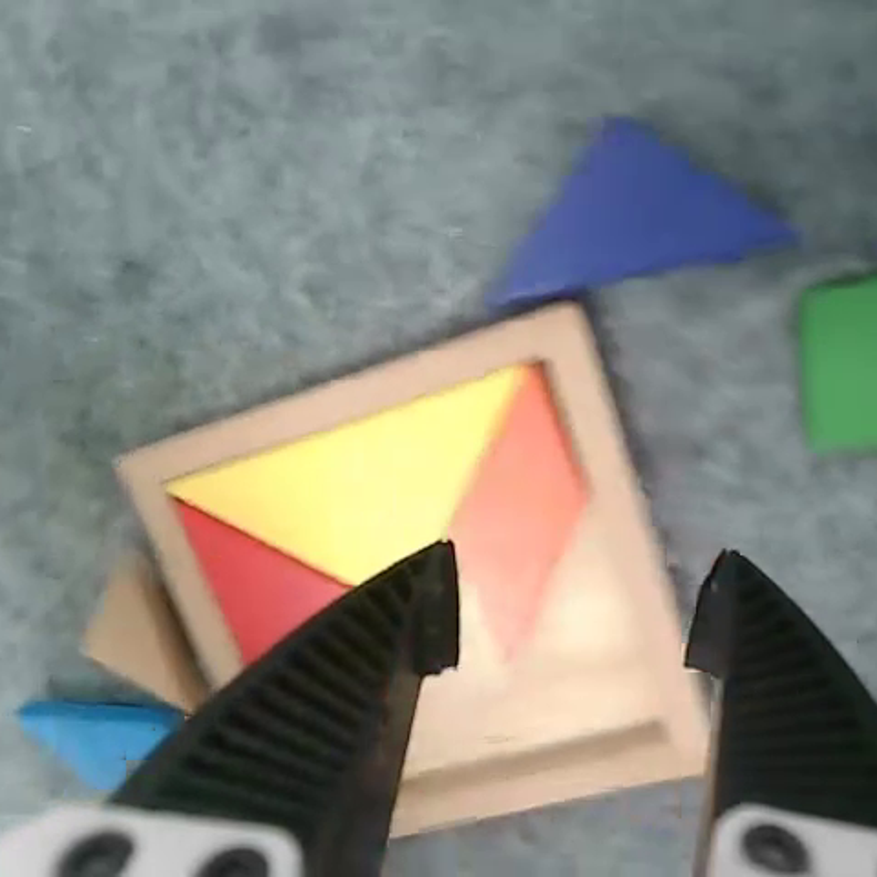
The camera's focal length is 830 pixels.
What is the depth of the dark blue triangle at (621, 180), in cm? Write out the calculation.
Real span ≈ 3.4 cm
Endpoints: (608, 119), (642, 275)
Span in the image = √((642 - 608)² + (275 - 119)²) = 160 px
Depth = focal length × real span / span in the image = 830 × 3.4 / 160 = 17.6 cm
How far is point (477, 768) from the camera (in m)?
0.230
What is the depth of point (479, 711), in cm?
22.9
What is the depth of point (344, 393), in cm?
20.9
